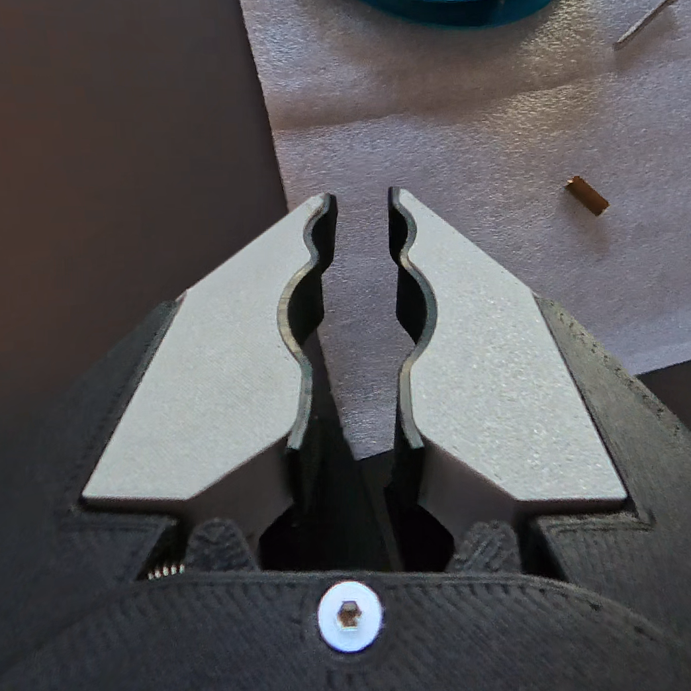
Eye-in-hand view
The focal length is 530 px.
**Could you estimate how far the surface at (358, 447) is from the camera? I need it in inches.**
About 6.4 in

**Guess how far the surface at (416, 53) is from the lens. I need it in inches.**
About 6.9 in

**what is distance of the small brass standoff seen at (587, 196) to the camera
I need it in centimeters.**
About 17.0 cm

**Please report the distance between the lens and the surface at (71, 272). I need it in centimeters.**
About 16.1 cm

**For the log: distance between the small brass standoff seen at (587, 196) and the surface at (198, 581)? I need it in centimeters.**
About 16.5 cm

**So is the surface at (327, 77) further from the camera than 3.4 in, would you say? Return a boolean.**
True

